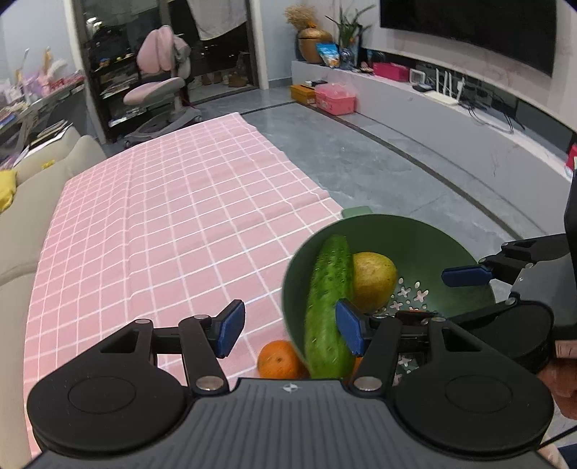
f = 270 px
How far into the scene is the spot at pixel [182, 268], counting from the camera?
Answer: That's 343 mm.
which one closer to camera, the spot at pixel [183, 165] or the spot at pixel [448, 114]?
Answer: The nearer one is the spot at pixel [183, 165].
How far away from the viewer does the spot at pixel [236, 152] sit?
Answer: Looks like 570 mm.
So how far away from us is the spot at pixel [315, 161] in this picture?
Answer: Somewhere near 1317 mm.
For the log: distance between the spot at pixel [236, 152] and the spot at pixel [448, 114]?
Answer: About 1209 mm.
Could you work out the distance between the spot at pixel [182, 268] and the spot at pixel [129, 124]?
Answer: approx 2314 mm
